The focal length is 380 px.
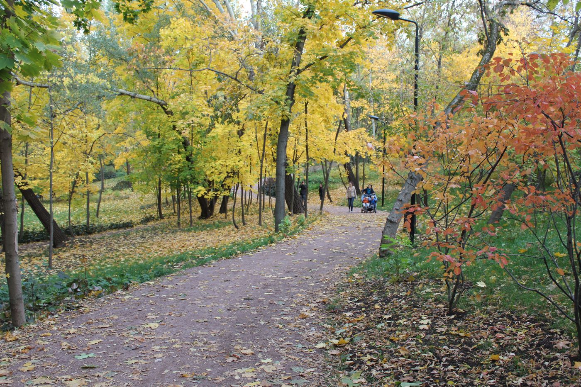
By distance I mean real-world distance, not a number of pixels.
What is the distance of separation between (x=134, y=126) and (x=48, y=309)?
1549 cm

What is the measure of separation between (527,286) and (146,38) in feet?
57.8

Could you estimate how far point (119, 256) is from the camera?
14.2 meters

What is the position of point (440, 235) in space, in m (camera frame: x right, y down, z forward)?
(1.59, 0.44, 4.05)

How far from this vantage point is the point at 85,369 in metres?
4.09

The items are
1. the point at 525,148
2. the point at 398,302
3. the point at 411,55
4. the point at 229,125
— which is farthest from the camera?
the point at 229,125

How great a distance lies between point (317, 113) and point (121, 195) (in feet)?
96.4

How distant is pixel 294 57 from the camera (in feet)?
40.6

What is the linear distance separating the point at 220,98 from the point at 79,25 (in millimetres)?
6289

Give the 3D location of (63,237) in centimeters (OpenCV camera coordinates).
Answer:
(-1047, 203, 1770)

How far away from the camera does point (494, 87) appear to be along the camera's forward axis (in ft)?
25.4

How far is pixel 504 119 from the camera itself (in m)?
3.68

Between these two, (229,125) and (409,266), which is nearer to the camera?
(409,266)

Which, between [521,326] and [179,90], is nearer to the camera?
[521,326]

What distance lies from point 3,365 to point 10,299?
1588 mm

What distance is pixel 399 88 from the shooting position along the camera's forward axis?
14.1 meters

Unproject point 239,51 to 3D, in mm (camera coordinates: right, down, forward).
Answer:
(-1754, -4856, 13141)

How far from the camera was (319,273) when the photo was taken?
26.6 ft

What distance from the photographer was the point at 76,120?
13.5m

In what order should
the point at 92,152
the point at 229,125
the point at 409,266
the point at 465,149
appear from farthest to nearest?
the point at 92,152
the point at 229,125
the point at 409,266
the point at 465,149

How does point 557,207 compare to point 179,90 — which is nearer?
point 557,207

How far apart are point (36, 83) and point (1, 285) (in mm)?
4526

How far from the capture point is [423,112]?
6.54 m
